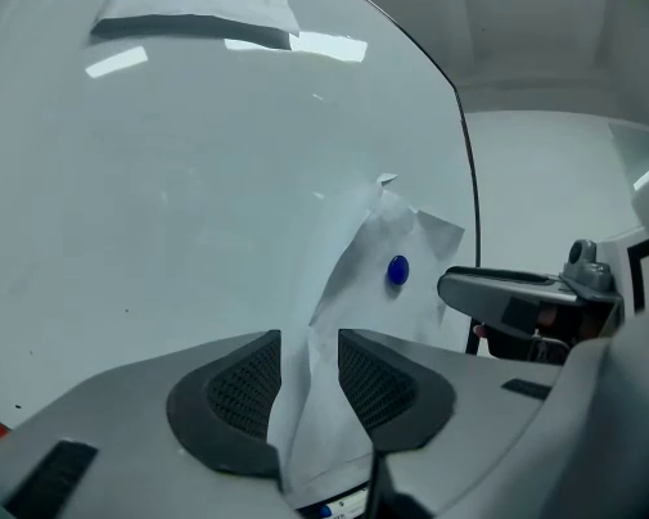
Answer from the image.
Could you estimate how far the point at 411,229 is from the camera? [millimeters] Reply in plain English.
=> In this image, the depth of the point at 411,229 is roughly 209 millimeters.
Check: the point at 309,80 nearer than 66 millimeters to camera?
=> No.
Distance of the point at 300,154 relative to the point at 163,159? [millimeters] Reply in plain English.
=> The actual distance between the point at 163,159 and the point at 300,154 is close to 96 millimeters.
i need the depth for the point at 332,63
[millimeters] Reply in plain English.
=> From where the picture was taken, the point at 332,63 is about 152 millimeters away.
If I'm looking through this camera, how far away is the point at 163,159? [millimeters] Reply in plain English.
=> From the lens, the point at 163,159 is about 86 millimeters away.
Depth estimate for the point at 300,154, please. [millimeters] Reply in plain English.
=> The estimated depth of the point at 300,154 from the camera is 135 millimeters.
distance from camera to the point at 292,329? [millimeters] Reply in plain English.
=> From the viewpoint of this photo, the point at 292,329 is 134 millimeters away.
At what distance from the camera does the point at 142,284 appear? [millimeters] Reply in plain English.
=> From the lens, the point at 142,284 is about 84 millimeters away.
